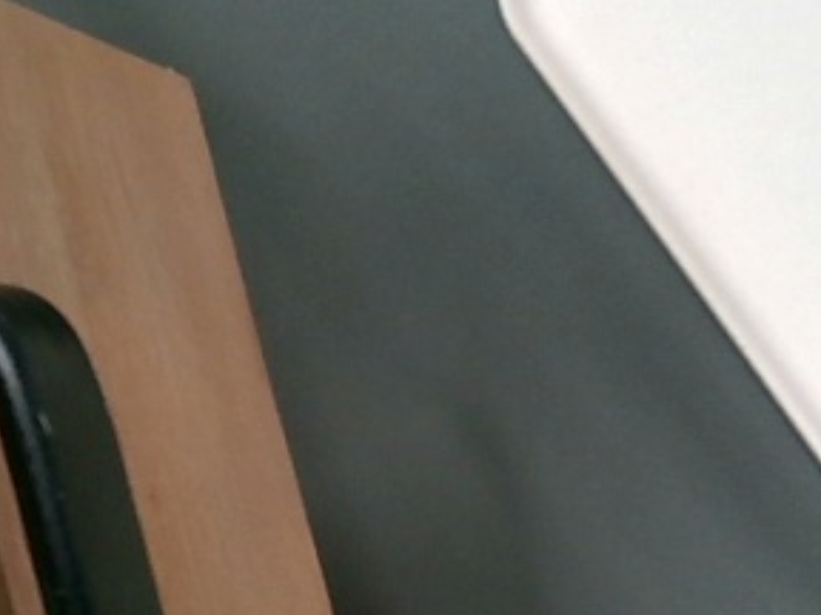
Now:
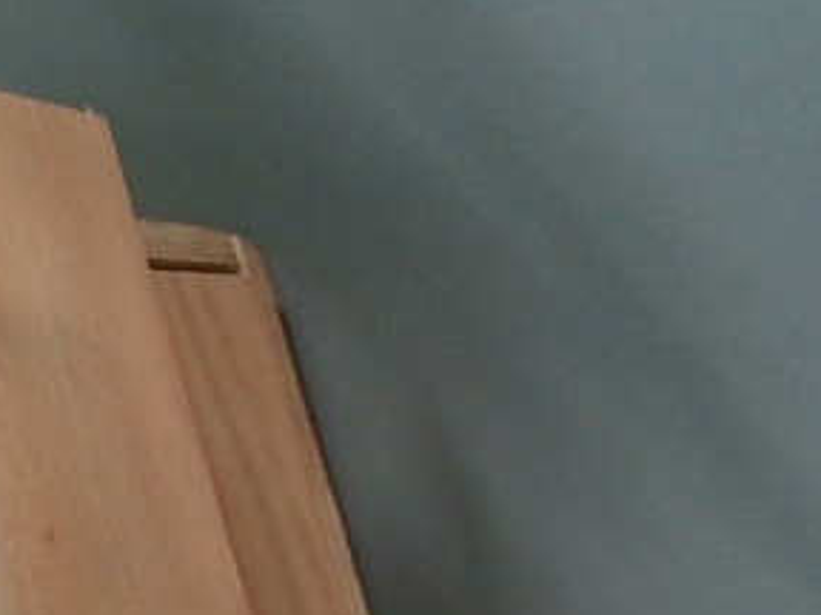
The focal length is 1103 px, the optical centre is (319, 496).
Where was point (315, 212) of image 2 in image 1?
hidden
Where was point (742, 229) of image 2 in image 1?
[431, 353]
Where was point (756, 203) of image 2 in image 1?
[442, 332]
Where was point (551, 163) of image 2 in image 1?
[285, 283]
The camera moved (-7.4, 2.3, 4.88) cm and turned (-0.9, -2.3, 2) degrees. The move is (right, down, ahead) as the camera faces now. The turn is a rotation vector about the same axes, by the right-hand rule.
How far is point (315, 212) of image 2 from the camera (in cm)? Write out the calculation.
In image 1: hidden, so can't triangulate
Depth ≈ 40.5 cm
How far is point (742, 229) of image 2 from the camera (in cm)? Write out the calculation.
In image 1: (431, 353)
Lens distortion: small
With the camera's turn undone = (431, 353) rotated by (0.9, 2.3, -2) degrees = (471, 330)
Shift in x = 471 - 742 = -271 px
Pixels from centre = 471 - 319 = 152 px
Depth = (focal length × move right - pixels from centre × move ahead) / shift = (1103 × (-7.4) - 152 × 4.88) / (-271) = (-8162.2 - 741.76) / (-271) = -8903.96 / (-271) = 32.9 cm
